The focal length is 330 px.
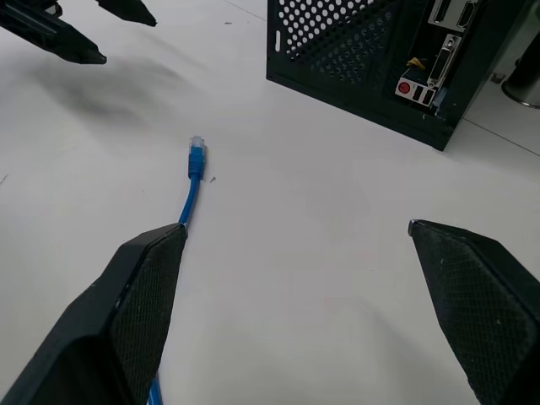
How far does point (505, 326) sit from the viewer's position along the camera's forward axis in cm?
6.3

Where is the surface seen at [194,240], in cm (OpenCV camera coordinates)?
(-4.5, 2.4, 21.0)

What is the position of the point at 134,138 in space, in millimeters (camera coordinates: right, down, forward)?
(-106, -51, 267)

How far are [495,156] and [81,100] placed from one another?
1.162 feet

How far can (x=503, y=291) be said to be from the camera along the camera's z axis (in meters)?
0.063

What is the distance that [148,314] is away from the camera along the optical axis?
0.072m

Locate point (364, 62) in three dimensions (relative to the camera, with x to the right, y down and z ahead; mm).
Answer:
(80, -113, 266)

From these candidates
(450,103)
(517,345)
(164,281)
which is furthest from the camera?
(450,103)

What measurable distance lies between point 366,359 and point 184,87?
0.271 meters

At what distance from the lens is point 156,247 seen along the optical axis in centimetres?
7.9

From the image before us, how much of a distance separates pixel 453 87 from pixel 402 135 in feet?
0.184

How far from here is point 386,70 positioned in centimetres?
26.0

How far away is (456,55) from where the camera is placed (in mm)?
225

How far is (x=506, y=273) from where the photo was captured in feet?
0.217

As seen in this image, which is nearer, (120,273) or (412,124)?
(120,273)

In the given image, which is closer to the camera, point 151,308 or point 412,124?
point 151,308

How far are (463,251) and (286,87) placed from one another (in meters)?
0.276

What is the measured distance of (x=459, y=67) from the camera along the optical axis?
229 mm

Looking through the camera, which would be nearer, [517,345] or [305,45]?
[517,345]

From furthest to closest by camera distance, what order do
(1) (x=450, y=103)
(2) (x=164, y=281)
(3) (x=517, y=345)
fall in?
(1) (x=450, y=103), (2) (x=164, y=281), (3) (x=517, y=345)

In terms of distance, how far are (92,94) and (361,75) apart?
0.779 feet

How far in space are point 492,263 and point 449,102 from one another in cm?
21.7

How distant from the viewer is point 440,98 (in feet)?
0.814
